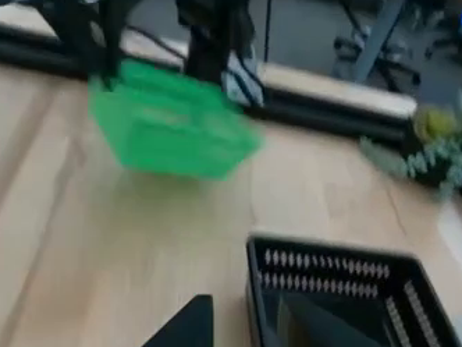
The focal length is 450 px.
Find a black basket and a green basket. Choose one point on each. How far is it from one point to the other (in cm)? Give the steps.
Black basket: pixel (370, 286), depth: about 40.1 cm
Green basket: pixel (181, 133), depth: about 37.4 cm
Difference in the image plane: about 21.2 cm
Depth difference = 40.1 - 37.4 = 2.7 cm
Total distance = sqrt(difference in the image plane^2 + depth difference^2) = sqrt(21.2^2 + 2.7^2) = 21.4 cm
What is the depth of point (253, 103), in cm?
59.3
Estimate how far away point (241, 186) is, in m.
0.494
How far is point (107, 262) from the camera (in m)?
0.379
